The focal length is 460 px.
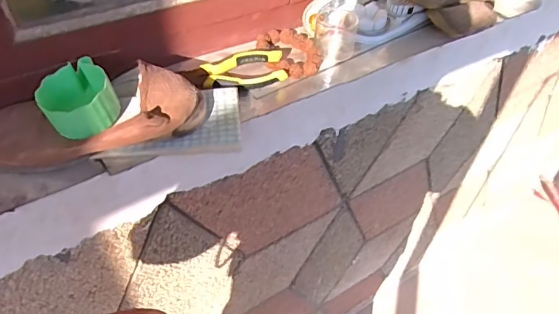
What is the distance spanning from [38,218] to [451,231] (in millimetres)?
1467

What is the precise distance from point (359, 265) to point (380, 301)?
12.53 inches

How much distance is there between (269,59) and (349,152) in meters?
0.233

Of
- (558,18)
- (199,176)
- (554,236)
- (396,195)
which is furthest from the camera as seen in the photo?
(554,236)

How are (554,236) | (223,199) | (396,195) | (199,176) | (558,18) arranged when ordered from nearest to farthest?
(199,176)
(223,199)
(558,18)
(396,195)
(554,236)

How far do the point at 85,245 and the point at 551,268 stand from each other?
5.201 ft

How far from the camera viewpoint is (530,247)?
1.630 metres

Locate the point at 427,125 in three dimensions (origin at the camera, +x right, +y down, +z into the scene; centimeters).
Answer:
(28.0, -6.0, 86.1)

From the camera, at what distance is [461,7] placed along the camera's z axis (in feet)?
2.218

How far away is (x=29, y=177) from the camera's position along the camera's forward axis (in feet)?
1.550

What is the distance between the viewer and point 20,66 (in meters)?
0.516

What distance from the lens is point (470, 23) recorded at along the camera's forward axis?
26.67 inches

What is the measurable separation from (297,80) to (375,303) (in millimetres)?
1008

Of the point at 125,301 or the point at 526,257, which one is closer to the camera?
the point at 125,301

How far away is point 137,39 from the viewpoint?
22.71 inches

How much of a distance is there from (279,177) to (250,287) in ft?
0.995

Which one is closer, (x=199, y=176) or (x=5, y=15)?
(x=5, y=15)

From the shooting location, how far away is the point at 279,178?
68.4cm

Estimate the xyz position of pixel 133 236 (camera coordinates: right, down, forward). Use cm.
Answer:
(-18.6, 10.0, 57.8)

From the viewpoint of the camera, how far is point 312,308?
3.869 ft

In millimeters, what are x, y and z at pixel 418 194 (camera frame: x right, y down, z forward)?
(332, 89, 1088)

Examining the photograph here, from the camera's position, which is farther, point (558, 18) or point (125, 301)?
point (558, 18)

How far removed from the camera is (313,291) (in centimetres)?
109.6
